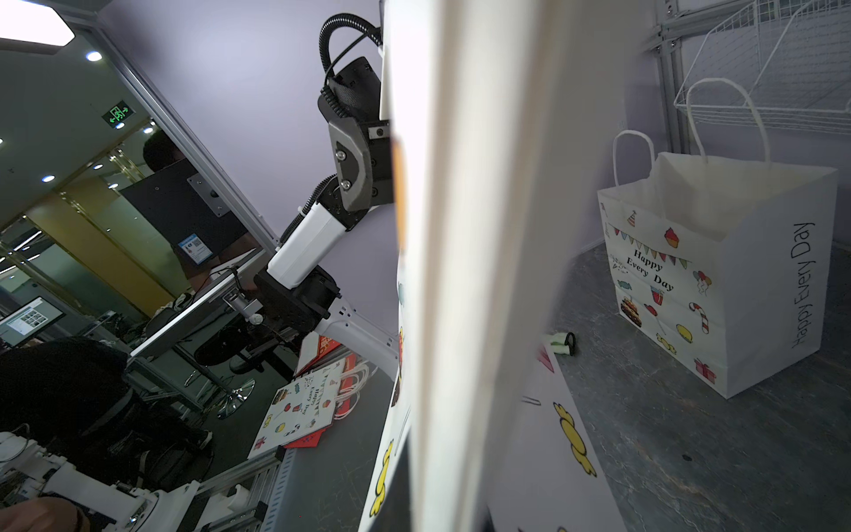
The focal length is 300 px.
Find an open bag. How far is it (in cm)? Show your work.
Location: (654, 271)
Edges: (700, 378), (720, 156)
Span in pixels = √((720 − 700)² + (378 − 156)²) = 223 px
Real span ≈ 30.8 cm
Depth = focal length × real span ÷ span in pixels = 300 × 30.8 ÷ 223 = 41.4 cm
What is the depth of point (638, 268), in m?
0.475
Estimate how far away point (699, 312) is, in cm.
39.3
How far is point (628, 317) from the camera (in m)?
0.590
